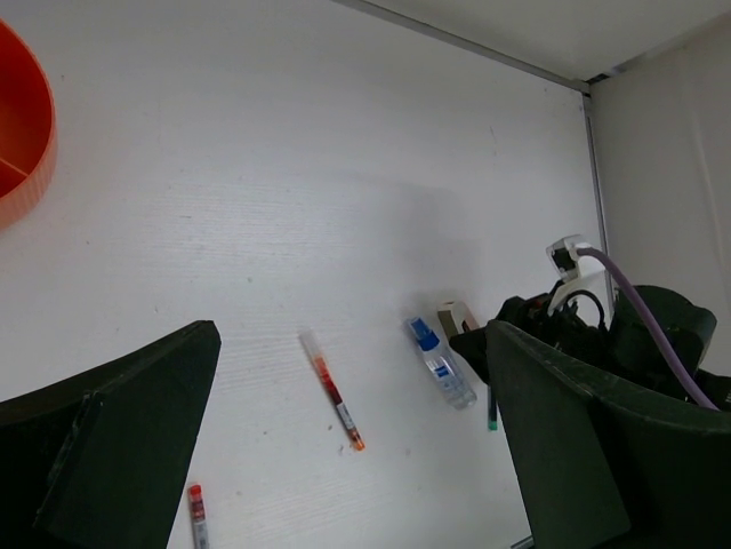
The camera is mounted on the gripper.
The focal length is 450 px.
State the distance between the gripper fingertips and the pen at (308, 340). (Unit: inches) A rough figure will do. Answer in JSON. -> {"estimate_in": 13}
Where is the bottle left-right relative to the gripper fingers, and how far, in inches? A rough figure will do. Answer in JSON. Positive means left. -> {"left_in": -4}
quick check: the orange cup left or right of the tool tip
Answer in JSON. -> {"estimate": "left"}
How much further along its pointing direction must the tool tip go to reach the level of the orange cup, in inches? A rough figure will do. Answer in JSON. -> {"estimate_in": 8}
